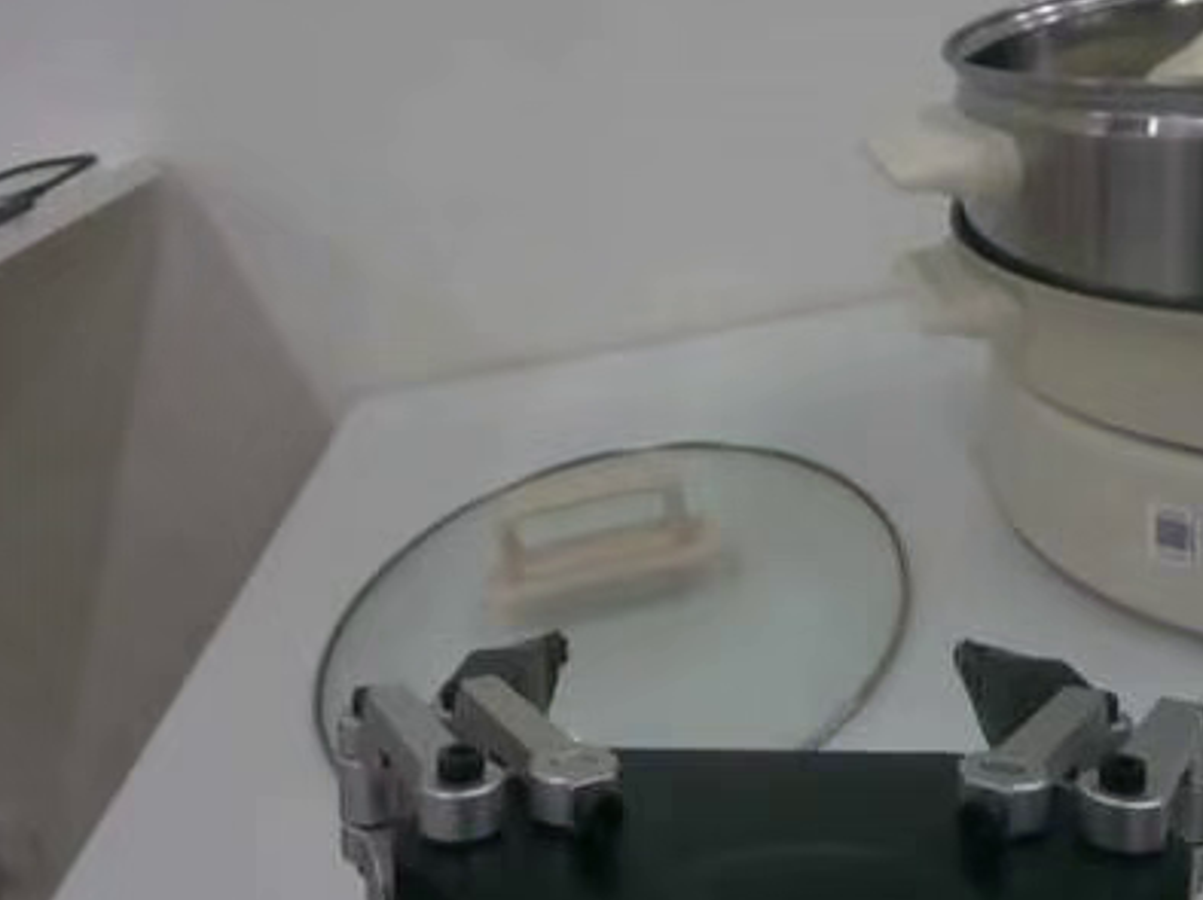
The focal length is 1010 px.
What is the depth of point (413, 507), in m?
0.598
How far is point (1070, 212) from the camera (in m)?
0.346
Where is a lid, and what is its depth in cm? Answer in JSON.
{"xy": [703, 556], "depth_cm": 46.0}
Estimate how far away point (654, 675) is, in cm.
43.3
